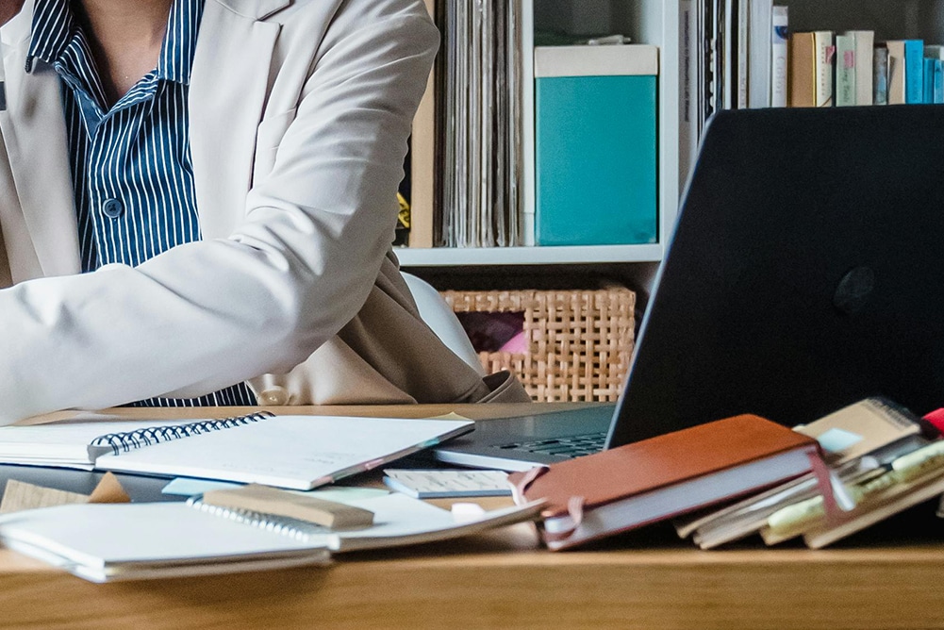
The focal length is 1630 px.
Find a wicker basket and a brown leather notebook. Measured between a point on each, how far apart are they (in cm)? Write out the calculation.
Wicker basket: pixel (562, 340), depth ≈ 235.3 cm
Brown leather notebook: pixel (665, 477), depth ≈ 85.1 cm
Offset in the image plane ≈ 5.6 cm
Depth offset = 235.3 - 85.1 = 150.2 cm
Total distance = √(offset in the image plane² + depth offset²) = √(5.6² + 150.2²) = 150.3 cm
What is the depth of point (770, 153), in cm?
90.7
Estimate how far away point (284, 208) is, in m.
1.417
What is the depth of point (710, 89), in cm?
233.6
